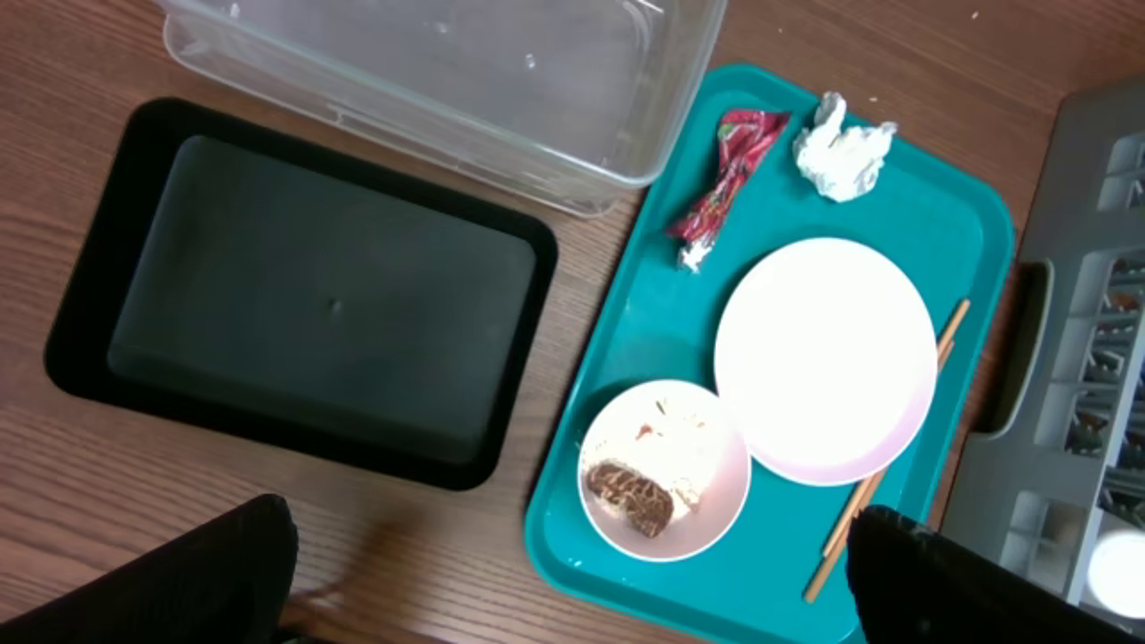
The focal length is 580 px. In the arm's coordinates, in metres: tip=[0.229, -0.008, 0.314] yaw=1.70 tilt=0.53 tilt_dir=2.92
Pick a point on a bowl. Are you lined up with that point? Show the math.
Bowl: pixel (662, 432)
Spot straight below the gripper: (481, 387)
Gap right in the picture ≈ 0.128 m
Gap up in the picture ≈ -0.031 m
Picture right, in the arm's axes = (cos(yaw), sin(yaw)) = (cos(1.70), sin(1.70)) = (-0.129, 0.992)
Picture up, in the arm's axes = (-sin(yaw), cos(yaw)) = (-0.992, -0.129)
Move = gap right * picture right + gap up * picture up = 0.128 * (-0.129, 0.992) + (-0.031) * (-0.992, -0.129) = (0.014, 0.131) m
Target = tip + move = (0.229, -0.008) + (0.014, 0.131) = (0.243, 0.123) m
Length of the move = sqrt(0.014^2 + 0.131^2) = 0.132 m
Lined up (within 0.02 m)? 0.132 >= 0.02, so no
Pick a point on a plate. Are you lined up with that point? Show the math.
Plate: pixel (825, 340)
Spot straight below the gripper: (481, 387)
Gap right in the picture ≈ 0.265 m
Gap up in the picture ≈ 0.037 m
Picture right, in the arm's axes = (cos(yaw), sin(yaw)) = (cos(1.70), sin(1.70)) = (-0.129, 0.992)
Picture up, in the arm's axes = (-sin(yaw), cos(yaw)) = (-0.992, -0.129)
Move = gap right * picture right + gap up * picture up = 0.265 * (-0.129, 0.992) + 0.037 * (-0.992, -0.129) = (-0.071, 0.258) m
Target = tip + move = (0.229, -0.008) + (-0.071, 0.258) = (0.158, 0.250) m
Length of the move = sqrt((-0.071)^2 + 0.258^2) = 0.268 m
Lined up (within 0.02 m)? 0.268 >= 0.02, so no
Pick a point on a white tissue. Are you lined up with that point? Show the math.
White tissue: pixel (841, 154)
Spot straight below the gripper: (481, 387)
Gap right in the picture ≈ 0.259 m
Gap up in the picture ≈ 0.174 m
Picture right, in the arm's axes = (cos(yaw), sin(yaw)) = (cos(1.70), sin(1.70)) = (-0.129, 0.992)
Picture up, in the arm's axes = (-sin(yaw), cos(yaw)) = (-0.992, -0.129)
Move = gap right * picture right + gap up * picture up = 0.259 * (-0.129, 0.992) + 0.174 * (-0.992, -0.129) = (-0.206, 0.234) m
Target = tip + move = (0.229, -0.008) + (-0.206, 0.234) = (0.023, 0.226) m
Length of the move = sqrt((-0.206)^2 + 0.234^2) = 0.312 m
Lined up (within 0.02 m)? 0.312 >= 0.02, so no
